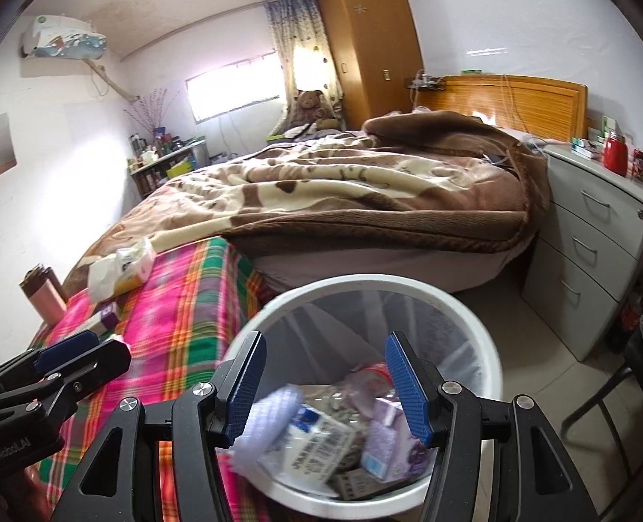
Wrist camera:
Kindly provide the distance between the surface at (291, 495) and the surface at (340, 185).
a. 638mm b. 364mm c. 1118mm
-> a
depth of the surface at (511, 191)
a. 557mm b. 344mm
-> a
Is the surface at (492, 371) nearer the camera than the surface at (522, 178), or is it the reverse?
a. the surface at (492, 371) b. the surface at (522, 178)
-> a
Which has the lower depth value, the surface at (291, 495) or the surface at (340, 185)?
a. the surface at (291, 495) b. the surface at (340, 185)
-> a
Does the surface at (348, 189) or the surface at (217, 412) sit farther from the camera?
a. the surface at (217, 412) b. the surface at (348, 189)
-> b
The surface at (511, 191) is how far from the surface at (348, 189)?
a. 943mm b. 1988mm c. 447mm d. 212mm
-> c
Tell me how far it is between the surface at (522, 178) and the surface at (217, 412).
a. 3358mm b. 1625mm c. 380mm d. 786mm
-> d
